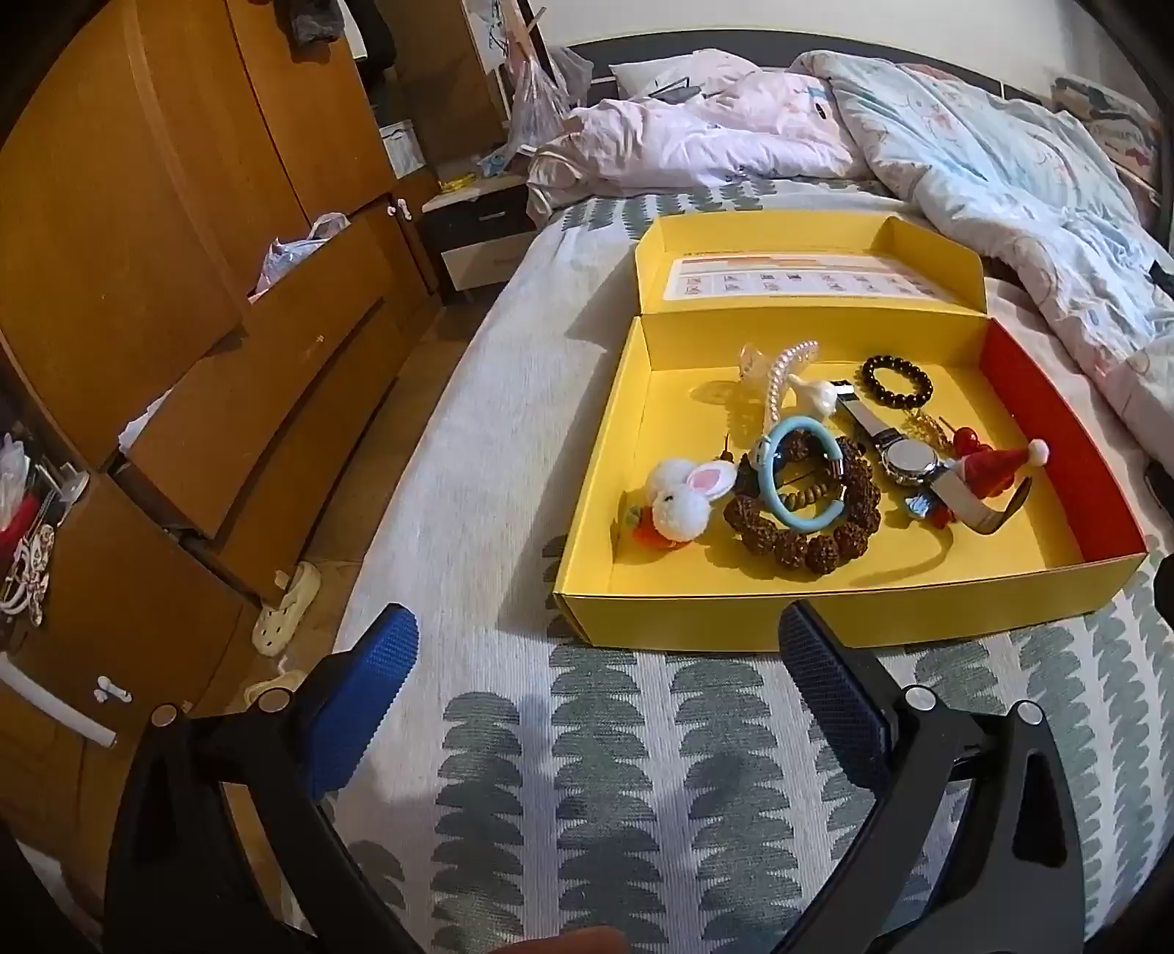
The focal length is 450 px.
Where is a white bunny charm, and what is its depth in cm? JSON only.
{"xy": [682, 488], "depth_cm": 23.1}
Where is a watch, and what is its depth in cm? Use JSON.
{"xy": [910, 461], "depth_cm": 22.6}
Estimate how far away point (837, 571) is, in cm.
21.0
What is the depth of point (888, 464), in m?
0.24
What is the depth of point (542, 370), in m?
0.40
